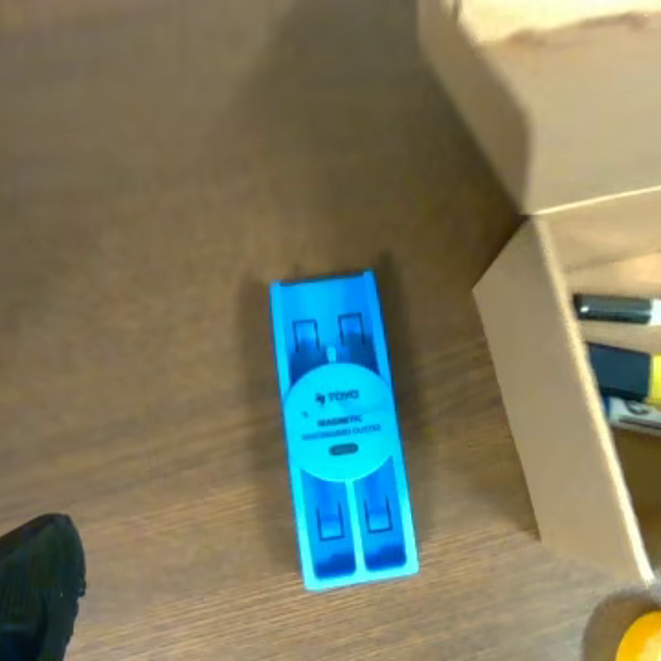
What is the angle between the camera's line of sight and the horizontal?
79°
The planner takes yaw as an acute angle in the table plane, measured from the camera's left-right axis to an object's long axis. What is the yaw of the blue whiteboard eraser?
82°
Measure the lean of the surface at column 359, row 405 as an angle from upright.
89°
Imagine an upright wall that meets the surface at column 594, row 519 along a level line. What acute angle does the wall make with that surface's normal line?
90°
